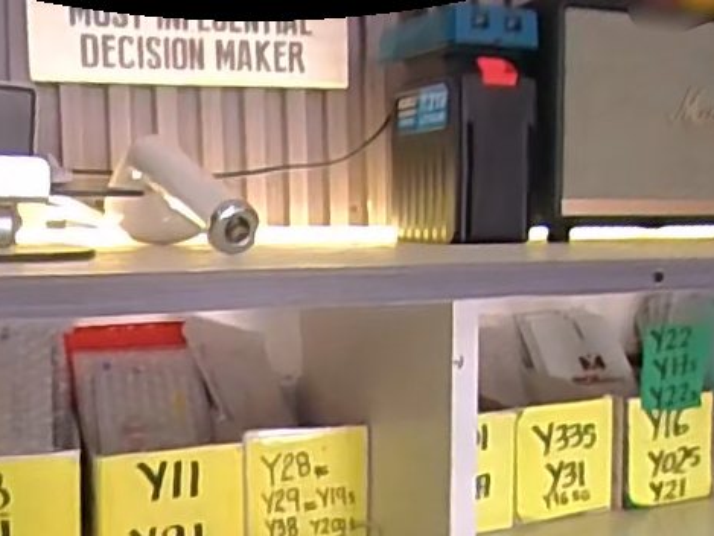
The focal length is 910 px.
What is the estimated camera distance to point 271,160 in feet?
2.71

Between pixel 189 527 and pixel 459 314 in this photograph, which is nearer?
pixel 459 314

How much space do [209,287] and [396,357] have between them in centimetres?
22.2

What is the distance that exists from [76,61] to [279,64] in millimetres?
169

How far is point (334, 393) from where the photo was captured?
72.4 centimetres

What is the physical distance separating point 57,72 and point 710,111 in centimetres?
52.5

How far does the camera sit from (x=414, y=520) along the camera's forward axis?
1.931ft

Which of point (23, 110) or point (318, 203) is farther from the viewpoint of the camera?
point (318, 203)

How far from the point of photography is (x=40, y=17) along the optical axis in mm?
735

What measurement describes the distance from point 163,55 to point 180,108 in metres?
0.05

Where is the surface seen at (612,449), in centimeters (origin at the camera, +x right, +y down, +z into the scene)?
(20.4, 14.5, 72.0)

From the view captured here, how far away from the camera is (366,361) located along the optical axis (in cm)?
66.7

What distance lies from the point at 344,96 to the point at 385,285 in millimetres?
445

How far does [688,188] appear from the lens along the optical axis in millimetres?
725

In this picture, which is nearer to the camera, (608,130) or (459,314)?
(459,314)

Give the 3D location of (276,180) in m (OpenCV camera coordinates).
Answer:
(-0.073, -0.080, 0.833)

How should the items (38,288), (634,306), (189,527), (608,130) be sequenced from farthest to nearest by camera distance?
(634,306), (608,130), (189,527), (38,288)

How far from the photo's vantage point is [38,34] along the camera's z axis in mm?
738

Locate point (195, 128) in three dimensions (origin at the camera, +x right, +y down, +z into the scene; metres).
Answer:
(-0.142, -0.123, 0.806)

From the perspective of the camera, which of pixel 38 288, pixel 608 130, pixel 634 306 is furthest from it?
pixel 634 306

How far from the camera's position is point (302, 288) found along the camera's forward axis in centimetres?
41.8

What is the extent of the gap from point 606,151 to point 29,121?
422 millimetres

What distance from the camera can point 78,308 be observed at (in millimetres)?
389
